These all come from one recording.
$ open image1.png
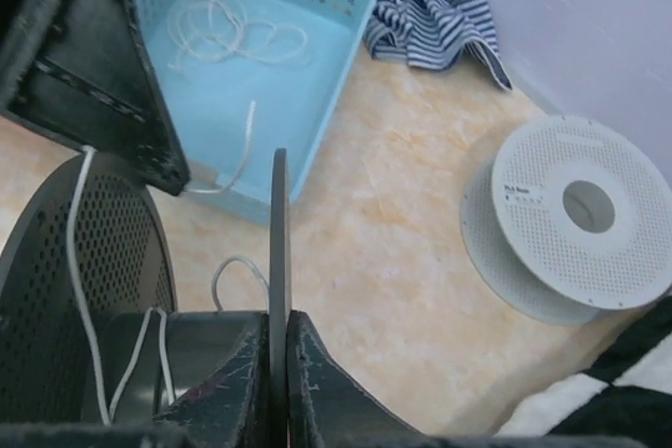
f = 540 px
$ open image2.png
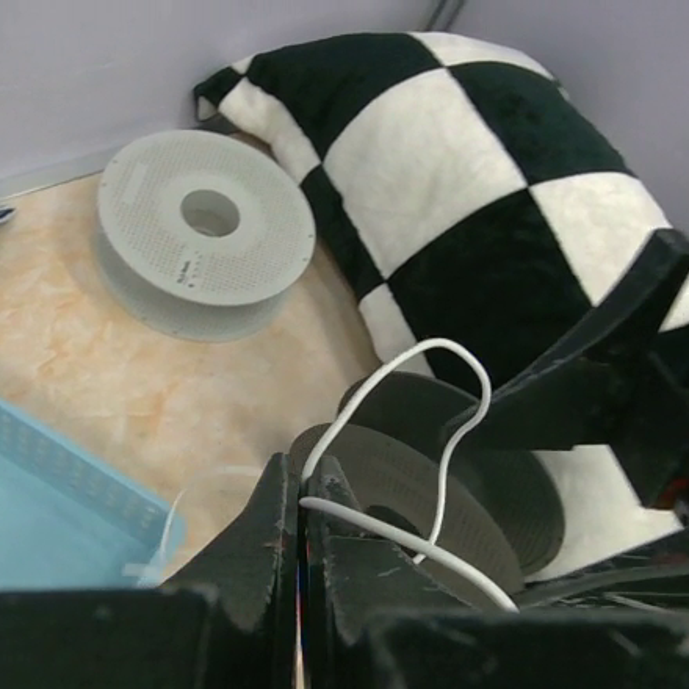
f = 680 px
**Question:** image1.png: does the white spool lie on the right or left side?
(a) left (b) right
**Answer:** b

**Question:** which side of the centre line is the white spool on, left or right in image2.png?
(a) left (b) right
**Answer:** a

